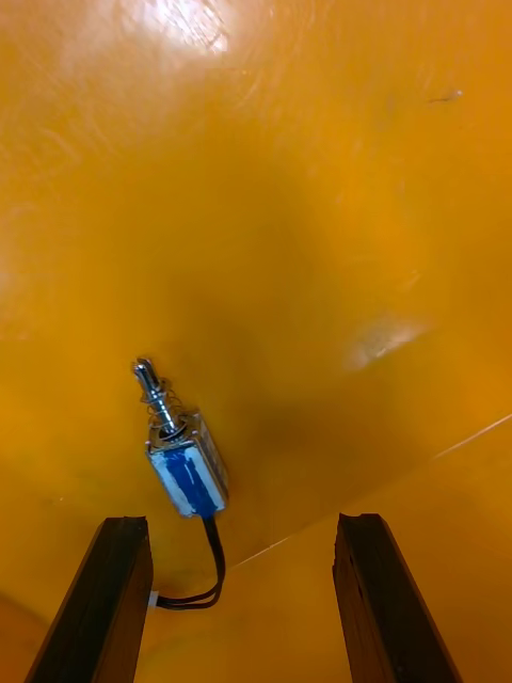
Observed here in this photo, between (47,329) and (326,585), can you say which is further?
(326,585)

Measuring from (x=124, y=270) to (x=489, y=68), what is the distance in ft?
0.316

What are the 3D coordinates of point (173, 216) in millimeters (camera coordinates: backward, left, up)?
(-102, 18, 28)

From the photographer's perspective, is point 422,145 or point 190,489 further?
point 190,489

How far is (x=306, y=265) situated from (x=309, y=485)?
0.078 metres

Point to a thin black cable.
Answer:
(221, 568)

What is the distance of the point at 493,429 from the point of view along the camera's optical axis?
5.36 inches

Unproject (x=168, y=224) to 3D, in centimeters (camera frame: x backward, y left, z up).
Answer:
(-10.3, 1.9, 2.6)

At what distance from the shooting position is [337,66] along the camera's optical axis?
0.090 m

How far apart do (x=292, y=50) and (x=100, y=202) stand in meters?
0.054

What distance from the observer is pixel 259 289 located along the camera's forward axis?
111 millimetres

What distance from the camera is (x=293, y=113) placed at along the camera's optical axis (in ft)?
0.307

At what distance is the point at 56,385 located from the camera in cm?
12.1

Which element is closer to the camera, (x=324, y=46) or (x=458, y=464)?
(x=324, y=46)

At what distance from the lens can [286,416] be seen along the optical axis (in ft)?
0.426

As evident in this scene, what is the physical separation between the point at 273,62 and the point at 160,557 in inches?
6.34

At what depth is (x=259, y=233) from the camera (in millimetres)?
105

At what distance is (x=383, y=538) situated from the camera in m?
0.091
